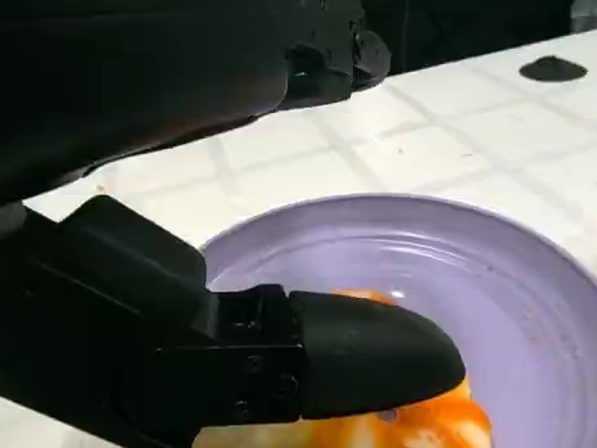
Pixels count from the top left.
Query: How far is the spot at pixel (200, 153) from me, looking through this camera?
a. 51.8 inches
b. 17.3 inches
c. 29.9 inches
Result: b
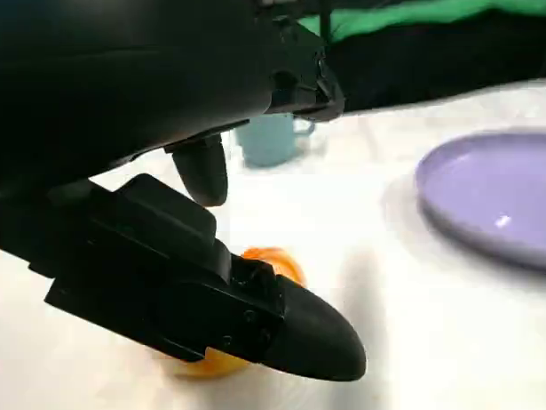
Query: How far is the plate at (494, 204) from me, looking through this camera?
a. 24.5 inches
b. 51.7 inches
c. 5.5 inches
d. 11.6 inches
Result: d
